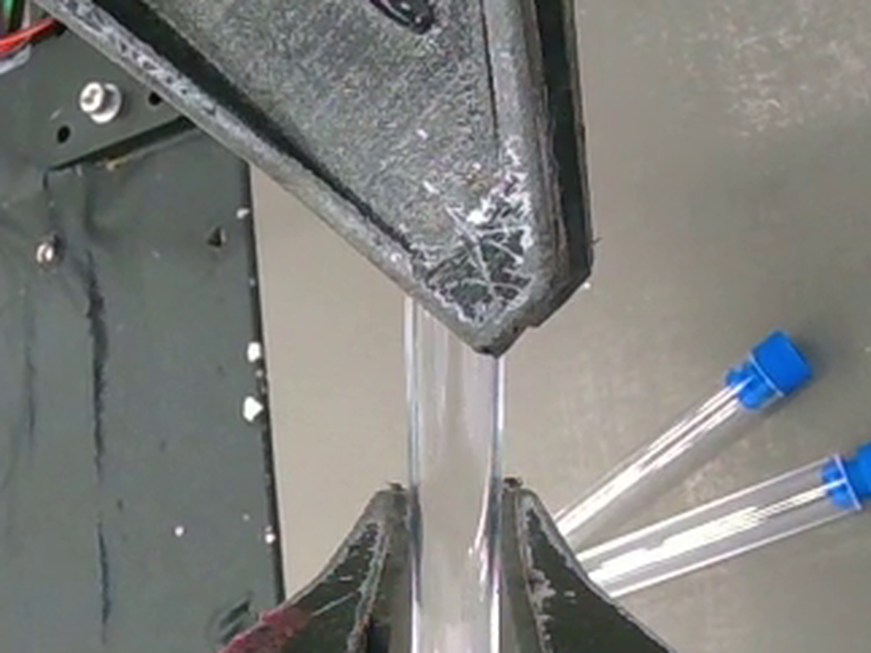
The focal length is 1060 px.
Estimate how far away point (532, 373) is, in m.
0.276
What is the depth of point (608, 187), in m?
0.276
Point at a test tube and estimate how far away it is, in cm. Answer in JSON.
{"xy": [831, 487], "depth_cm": 23.1}
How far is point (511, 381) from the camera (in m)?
0.279
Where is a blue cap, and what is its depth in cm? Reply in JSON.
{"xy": [772, 371], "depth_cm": 24.0}
